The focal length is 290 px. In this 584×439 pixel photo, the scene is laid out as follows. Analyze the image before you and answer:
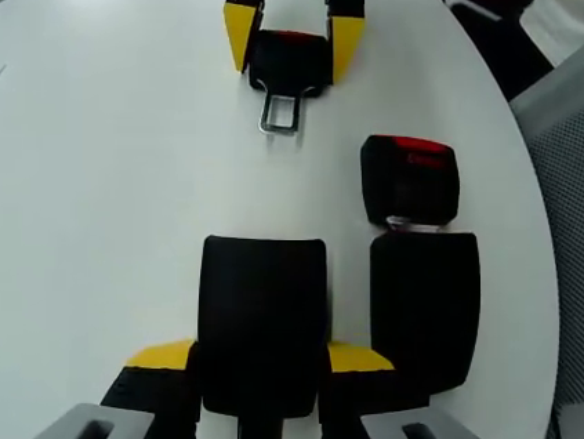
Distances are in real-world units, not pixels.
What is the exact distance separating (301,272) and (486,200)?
14.0 centimetres

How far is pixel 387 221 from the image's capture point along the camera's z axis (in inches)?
5.42

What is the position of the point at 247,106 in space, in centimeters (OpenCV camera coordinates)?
(-2.6, -6.8, 16.8)

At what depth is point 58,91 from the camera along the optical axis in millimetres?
165

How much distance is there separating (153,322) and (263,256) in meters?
0.066

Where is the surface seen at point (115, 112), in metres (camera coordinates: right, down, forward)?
(-0.116, -0.071, 0.160)

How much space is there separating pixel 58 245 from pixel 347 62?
20.6cm

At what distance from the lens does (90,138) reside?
0.496 feet

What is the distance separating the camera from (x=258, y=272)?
0.103m

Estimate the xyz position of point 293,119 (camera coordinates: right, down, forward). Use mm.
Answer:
(2, -58, 162)

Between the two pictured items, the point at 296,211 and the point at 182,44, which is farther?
the point at 182,44

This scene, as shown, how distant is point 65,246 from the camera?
0.414 ft

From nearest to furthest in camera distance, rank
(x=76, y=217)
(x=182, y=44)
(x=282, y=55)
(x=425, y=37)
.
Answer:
(x=76, y=217)
(x=282, y=55)
(x=182, y=44)
(x=425, y=37)

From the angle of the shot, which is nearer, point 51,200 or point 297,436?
point 297,436

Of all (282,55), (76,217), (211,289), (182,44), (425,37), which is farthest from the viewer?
(425,37)

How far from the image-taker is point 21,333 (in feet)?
0.340

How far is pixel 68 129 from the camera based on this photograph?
0.153 metres

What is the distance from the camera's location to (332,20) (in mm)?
146

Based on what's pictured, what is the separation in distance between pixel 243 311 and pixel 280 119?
0.114 metres

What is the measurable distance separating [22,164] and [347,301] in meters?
0.229

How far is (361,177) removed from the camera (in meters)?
0.157

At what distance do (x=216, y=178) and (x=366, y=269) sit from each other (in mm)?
90
